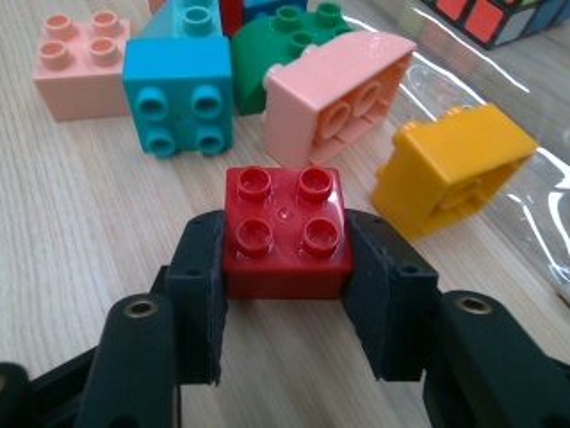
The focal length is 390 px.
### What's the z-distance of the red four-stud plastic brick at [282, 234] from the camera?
Approximately 8.5 cm.

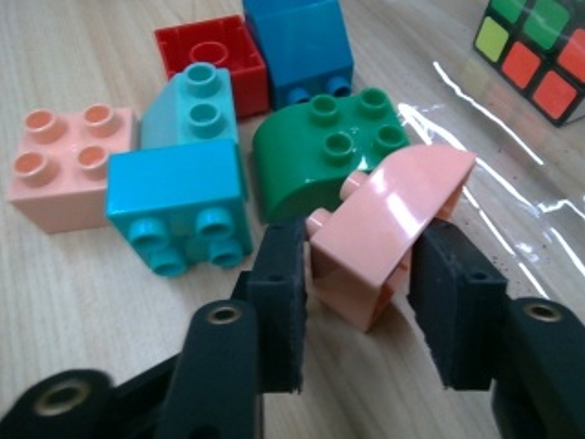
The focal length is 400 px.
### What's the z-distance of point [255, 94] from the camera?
Approximately 14.1 cm.

